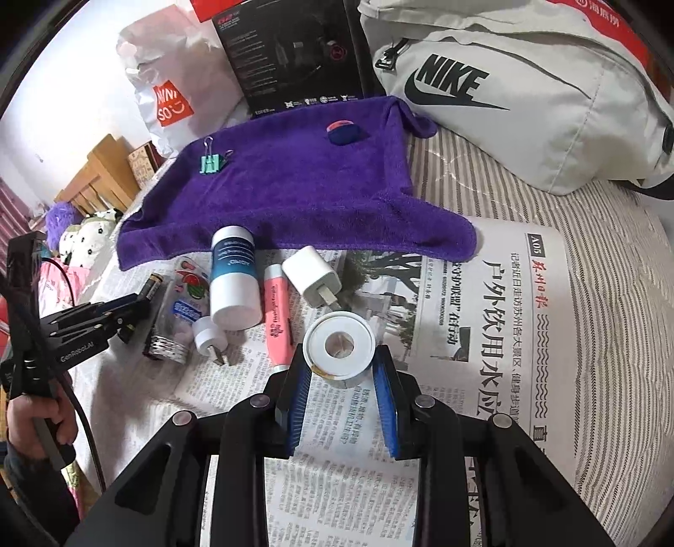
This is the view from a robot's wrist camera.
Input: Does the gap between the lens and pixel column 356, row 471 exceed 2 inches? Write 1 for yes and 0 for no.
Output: 1
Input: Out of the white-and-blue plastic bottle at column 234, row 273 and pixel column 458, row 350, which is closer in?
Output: pixel column 458, row 350
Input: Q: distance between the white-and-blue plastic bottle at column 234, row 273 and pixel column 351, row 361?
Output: 4.2 inches
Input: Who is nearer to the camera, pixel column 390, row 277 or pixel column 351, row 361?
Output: pixel column 351, row 361
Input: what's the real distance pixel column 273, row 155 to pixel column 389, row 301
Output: 9.5 inches
